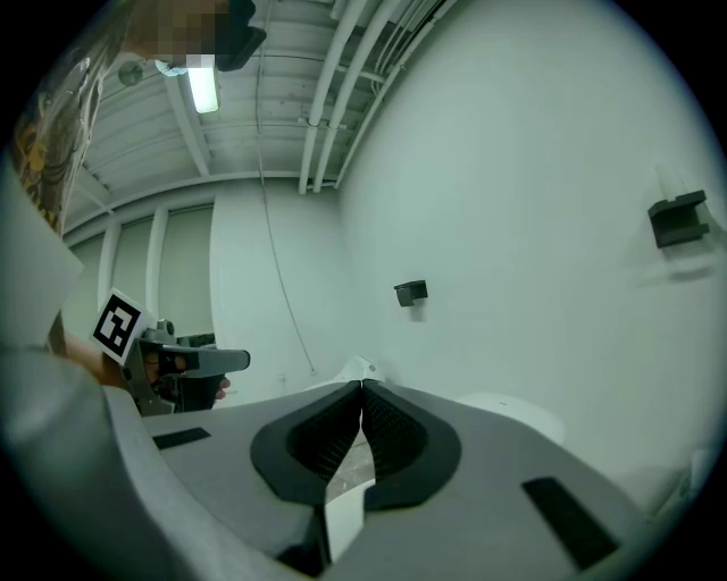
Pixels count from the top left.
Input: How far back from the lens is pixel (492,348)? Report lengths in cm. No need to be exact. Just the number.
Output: 60
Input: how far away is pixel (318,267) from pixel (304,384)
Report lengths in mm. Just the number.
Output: 1316
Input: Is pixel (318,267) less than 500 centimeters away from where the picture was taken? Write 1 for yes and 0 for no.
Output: 1
